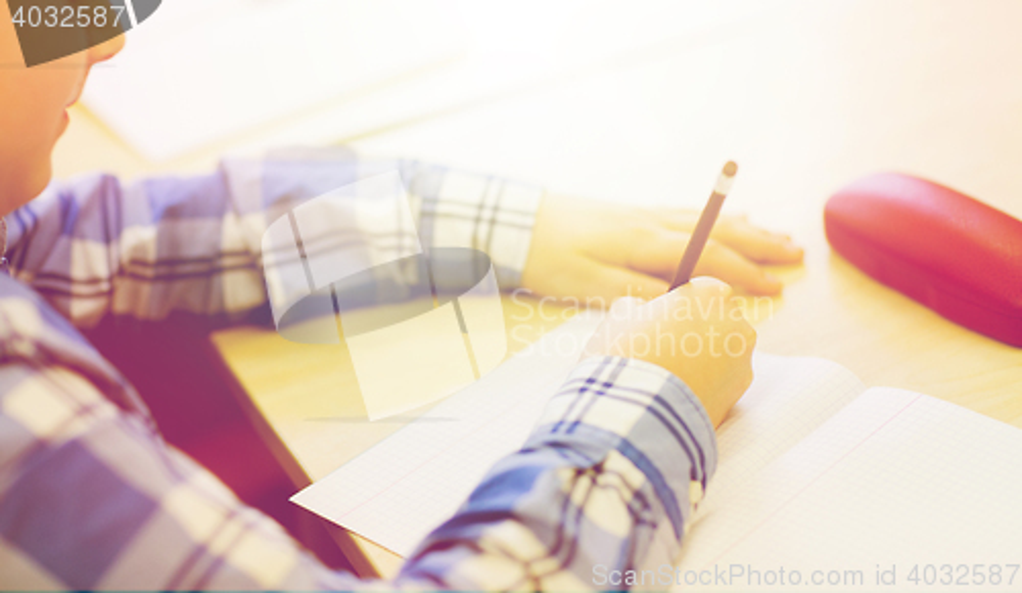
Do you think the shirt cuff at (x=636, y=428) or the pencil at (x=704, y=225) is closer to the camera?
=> the shirt cuff
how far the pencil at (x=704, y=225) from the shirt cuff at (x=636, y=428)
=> 5.3 inches
